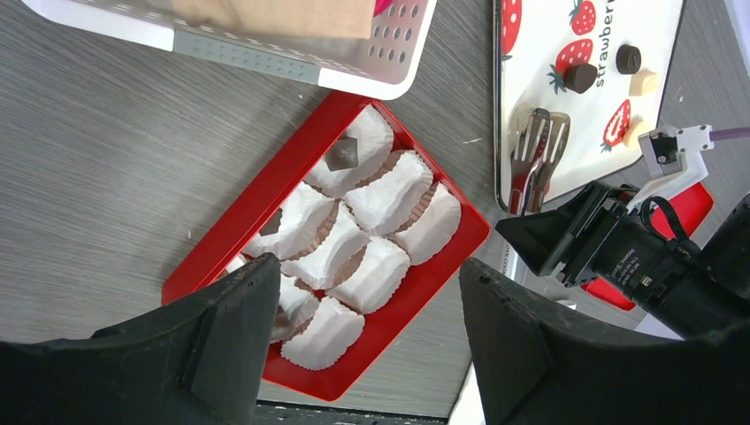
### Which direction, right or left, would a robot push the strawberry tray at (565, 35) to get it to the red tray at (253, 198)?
left

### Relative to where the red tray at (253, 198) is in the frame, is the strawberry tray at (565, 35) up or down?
up

